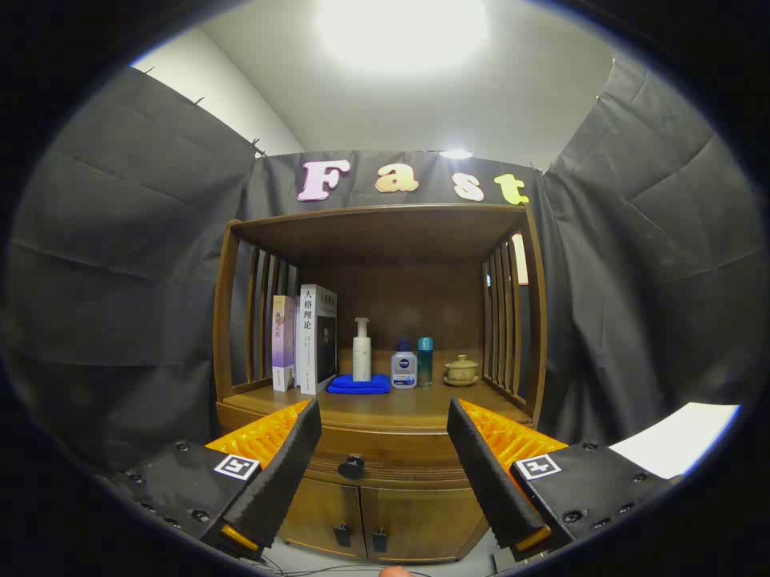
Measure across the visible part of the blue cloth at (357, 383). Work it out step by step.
Actual size ≈ 13.0 cm
Opposite edges: (330, 383), (389, 383)
Apparent size = 389 − 330 = 59 px
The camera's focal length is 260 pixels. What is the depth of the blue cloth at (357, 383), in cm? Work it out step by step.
Distance = focal length × actual size ÷ apparent size = 260 × 13.0 ÷ 59 = 57.3 cm
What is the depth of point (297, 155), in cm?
143.9
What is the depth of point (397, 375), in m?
0.586
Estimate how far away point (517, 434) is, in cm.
9.4
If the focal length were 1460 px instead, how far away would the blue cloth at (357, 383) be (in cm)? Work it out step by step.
Distance = focal length × actual size ÷ apparent size = 1460 × 13.0 ÷ 59 = 321.7 cm
